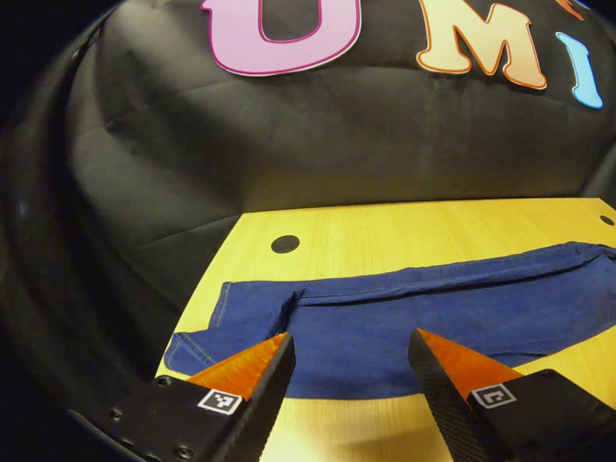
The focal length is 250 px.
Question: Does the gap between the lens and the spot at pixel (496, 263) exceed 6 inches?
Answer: Yes

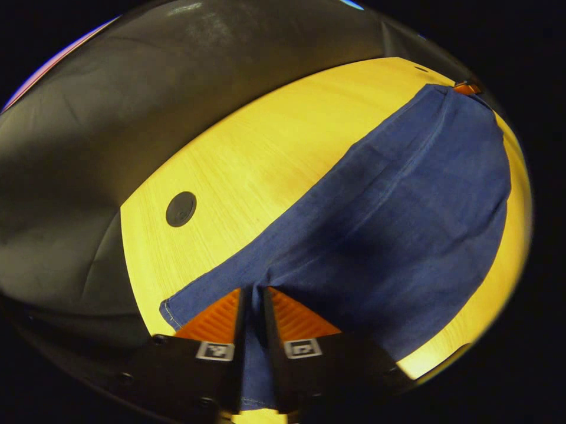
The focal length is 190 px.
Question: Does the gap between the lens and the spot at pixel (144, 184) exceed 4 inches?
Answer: Yes

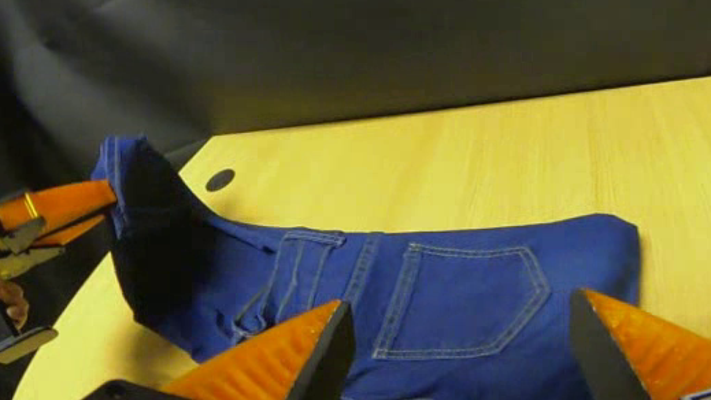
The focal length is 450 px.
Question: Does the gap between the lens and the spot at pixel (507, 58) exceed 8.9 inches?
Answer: Yes

